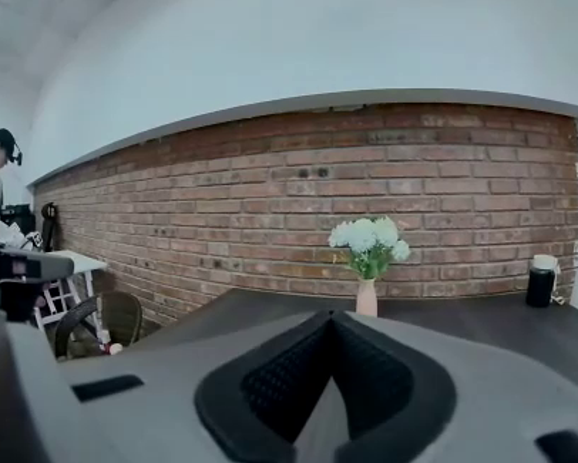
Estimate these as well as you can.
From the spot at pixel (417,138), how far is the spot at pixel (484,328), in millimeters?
606 millimeters

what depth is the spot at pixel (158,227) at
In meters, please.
1.041 meters

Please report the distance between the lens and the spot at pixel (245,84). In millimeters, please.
645 millimeters

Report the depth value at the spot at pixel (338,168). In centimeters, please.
69.9 centimeters

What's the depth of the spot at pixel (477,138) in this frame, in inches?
20.1 inches

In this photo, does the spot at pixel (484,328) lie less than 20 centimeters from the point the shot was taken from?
No

